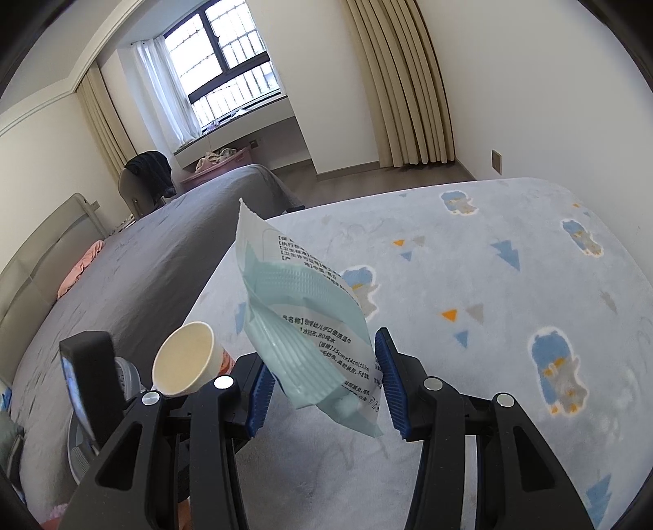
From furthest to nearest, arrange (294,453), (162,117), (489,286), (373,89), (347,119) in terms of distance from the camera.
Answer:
(162,117) > (347,119) > (373,89) > (489,286) > (294,453)

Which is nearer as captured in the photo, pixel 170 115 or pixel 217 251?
pixel 217 251

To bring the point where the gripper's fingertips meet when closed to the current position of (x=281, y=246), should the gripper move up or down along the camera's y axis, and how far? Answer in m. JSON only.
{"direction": "up", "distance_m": 0.049}

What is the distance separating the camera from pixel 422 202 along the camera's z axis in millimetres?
384

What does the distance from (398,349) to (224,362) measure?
15.1 centimetres

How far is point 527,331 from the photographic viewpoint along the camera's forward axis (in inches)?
6.85

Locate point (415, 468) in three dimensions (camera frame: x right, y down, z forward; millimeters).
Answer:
(63, 136, 134)

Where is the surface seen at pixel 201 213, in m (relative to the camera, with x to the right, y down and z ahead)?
(-0.406, -0.210, 0.713)

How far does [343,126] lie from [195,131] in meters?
1.801

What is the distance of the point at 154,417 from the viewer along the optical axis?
5.4 cm

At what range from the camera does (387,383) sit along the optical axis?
0.093m

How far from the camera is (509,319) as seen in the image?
0.190m

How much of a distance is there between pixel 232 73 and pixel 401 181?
7.254 ft

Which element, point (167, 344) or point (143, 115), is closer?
point (167, 344)

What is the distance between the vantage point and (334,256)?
0.348 meters

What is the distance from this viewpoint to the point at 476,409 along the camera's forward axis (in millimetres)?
66

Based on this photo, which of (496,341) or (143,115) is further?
(143,115)

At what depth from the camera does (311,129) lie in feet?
5.244

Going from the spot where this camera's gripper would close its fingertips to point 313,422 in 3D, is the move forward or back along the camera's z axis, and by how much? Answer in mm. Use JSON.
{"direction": "forward", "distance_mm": 58}

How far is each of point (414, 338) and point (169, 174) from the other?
217.8 centimetres

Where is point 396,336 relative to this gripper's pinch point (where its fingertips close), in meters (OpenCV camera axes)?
(0.063, 0.017, 0.096)

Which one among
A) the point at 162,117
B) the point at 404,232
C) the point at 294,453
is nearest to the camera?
the point at 294,453

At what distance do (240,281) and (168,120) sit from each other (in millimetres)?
2636

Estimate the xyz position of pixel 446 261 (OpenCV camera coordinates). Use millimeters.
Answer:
(139, -20, 273)

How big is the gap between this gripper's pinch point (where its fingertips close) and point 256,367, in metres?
0.051

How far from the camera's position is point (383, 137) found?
1.461 metres

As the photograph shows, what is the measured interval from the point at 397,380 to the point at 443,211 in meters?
0.337
